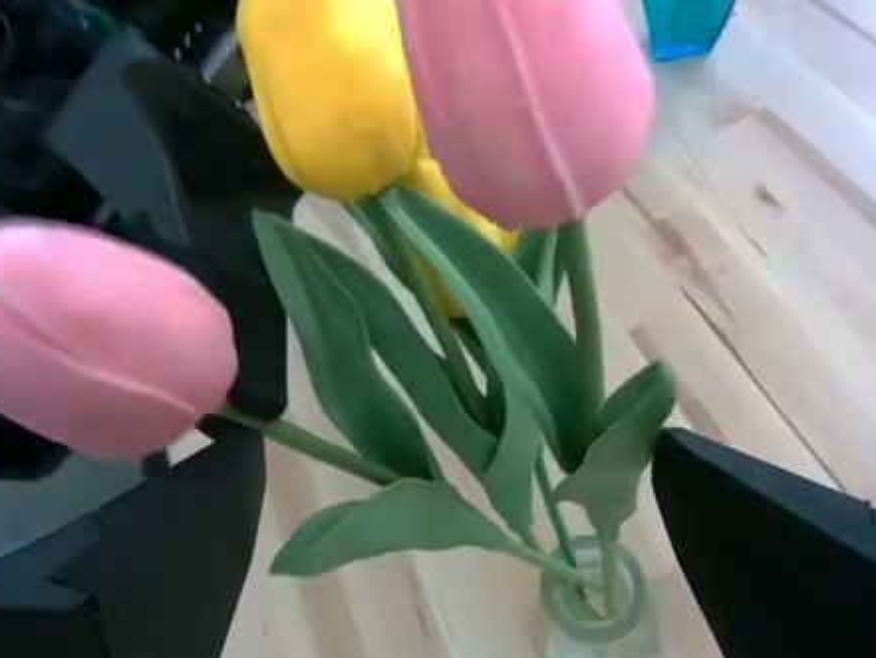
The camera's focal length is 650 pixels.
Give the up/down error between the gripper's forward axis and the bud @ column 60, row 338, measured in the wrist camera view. Around 1.1 inches up, I think.
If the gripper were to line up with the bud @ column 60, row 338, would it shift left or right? Left, I think.
